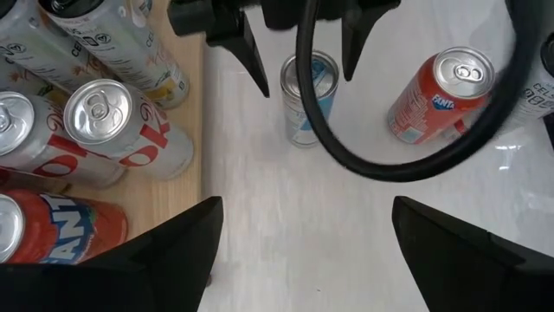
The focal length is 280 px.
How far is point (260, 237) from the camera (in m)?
0.347
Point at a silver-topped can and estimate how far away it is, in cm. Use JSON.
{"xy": [300, 135], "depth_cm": 33.3}
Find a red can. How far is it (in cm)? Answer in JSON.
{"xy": [448, 87], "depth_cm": 25.0}
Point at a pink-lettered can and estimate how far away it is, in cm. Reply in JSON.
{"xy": [118, 125], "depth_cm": 20.9}
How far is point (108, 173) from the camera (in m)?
0.301
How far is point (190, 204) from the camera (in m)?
0.314
